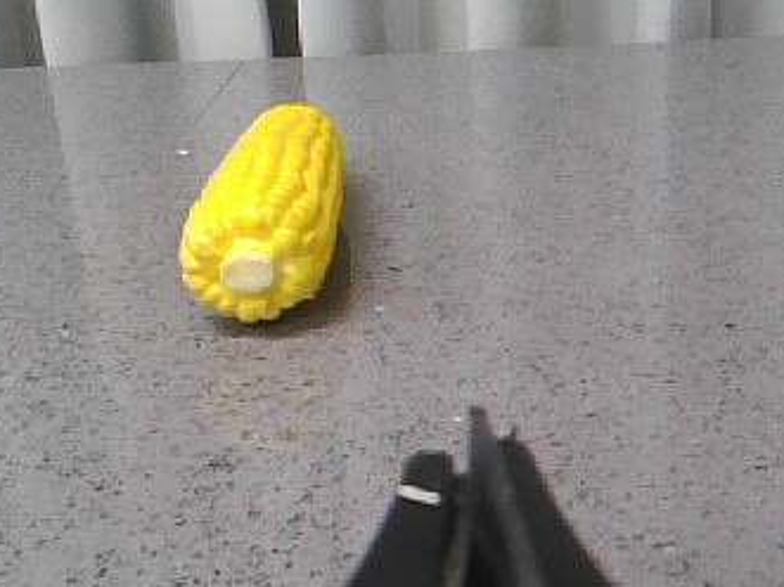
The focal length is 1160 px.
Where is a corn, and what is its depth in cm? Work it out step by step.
Position in the image: (264, 214)
Opposite edges: (203, 189), (340, 235)
Size in pixels = √((340 - 203)² + (235 - 189)²) = 145 px
Physical size ≈ 5.0 cm
Distance from the camera = focal length · physical size / size in pixels = 1160 · 5.0 / 145 = 40.0 cm
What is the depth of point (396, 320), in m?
0.394
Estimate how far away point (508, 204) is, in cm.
49.5
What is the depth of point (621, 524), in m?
0.283
